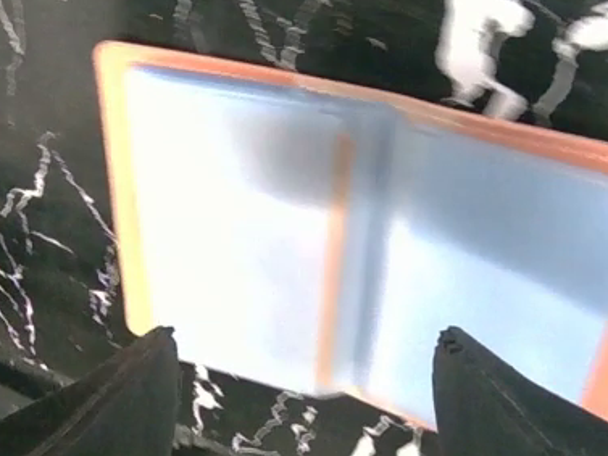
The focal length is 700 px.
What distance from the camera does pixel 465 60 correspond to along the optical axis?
161mm

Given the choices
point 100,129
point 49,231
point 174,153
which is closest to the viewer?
point 174,153

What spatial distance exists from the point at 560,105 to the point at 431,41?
3.3cm

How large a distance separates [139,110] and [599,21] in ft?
0.384

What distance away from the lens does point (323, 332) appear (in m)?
0.204

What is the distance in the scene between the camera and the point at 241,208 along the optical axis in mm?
193

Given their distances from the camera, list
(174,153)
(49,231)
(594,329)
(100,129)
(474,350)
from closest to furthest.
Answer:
1. (474,350)
2. (594,329)
3. (174,153)
4. (100,129)
5. (49,231)

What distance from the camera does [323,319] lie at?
0.201m

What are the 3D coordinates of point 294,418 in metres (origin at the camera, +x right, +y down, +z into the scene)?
(-0.004, 0.069, 0.250)

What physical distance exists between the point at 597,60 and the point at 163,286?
13.9 cm

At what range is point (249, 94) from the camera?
0.178 metres

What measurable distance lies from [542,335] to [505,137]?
0.165ft

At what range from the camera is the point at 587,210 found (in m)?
0.155

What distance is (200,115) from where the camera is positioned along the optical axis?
0.607 ft

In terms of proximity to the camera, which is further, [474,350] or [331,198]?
[331,198]

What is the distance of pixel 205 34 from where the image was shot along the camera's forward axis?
0.185 m

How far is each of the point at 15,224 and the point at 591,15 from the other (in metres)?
0.203

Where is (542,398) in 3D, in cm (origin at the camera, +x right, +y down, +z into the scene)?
(3.5, 2.5, 10.0)

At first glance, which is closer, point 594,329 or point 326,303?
point 594,329

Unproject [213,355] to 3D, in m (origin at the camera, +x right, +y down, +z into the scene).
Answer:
(-0.029, 0.041, 0.226)

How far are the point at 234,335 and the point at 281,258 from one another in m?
0.036

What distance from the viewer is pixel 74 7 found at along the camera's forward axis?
0.644ft
